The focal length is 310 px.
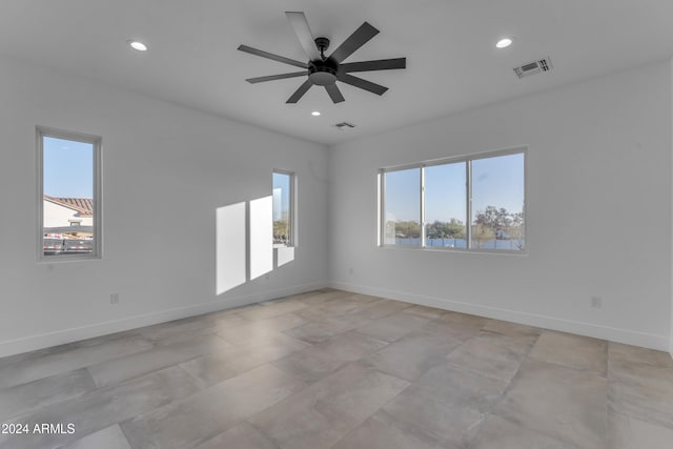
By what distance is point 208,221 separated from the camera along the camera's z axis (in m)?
4.65

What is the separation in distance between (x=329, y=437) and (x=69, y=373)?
242 centimetres

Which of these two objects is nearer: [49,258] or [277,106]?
[49,258]

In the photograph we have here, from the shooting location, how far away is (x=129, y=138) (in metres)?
3.91

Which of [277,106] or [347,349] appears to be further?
[277,106]

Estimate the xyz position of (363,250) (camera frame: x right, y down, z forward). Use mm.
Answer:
(509, 499, 5922)

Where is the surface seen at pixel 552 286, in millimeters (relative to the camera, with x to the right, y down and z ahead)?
(2673, 768, 3861)

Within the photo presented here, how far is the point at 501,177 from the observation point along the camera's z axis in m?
4.41

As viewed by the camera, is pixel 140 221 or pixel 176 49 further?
pixel 140 221

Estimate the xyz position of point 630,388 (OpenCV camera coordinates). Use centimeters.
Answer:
(234, 131, 249)

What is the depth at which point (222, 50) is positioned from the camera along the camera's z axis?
2984mm

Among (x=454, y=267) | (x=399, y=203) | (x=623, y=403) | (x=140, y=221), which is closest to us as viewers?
(x=623, y=403)

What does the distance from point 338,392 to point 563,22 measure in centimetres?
350

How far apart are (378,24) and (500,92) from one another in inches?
84.4

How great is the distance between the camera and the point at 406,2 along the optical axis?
2350 mm

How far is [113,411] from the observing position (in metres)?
2.16

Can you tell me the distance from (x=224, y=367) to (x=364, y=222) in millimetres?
3712

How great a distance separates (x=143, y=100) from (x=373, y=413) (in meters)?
4.39

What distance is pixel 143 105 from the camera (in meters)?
4.00

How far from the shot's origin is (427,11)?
2.44 m

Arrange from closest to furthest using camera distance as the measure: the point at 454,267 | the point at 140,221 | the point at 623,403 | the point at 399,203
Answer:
the point at 623,403, the point at 140,221, the point at 454,267, the point at 399,203

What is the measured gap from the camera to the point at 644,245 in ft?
10.9

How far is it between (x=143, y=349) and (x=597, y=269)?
16.6 ft
